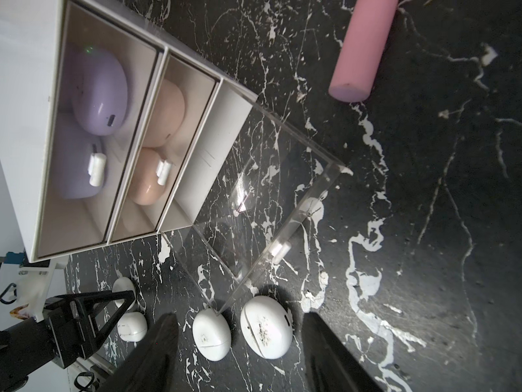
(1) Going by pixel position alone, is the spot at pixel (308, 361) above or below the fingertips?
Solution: Below
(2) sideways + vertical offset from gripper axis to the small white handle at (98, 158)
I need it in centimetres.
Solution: 9.1 centimetres left / 4.7 centimetres up
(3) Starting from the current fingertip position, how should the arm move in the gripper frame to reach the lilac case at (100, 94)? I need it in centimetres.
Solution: 8.4 centimetres left / 8.1 centimetres up / 7.9 centimetres forward
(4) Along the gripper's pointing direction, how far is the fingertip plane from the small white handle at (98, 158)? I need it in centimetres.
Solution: Approximately 7.2 centimetres
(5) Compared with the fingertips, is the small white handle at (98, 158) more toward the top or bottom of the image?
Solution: Top
